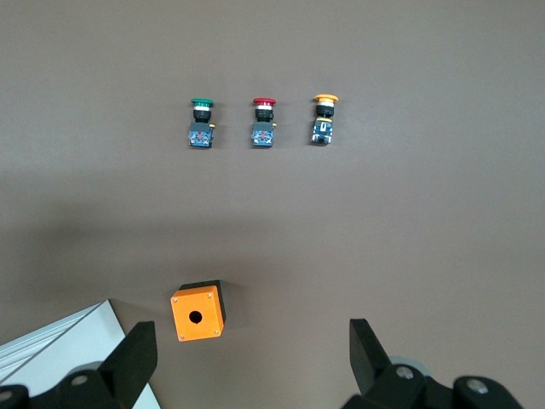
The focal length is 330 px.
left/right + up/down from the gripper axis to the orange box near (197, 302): Left 11.1cm and down 14.3cm.
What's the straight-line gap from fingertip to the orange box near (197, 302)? 40.7cm.
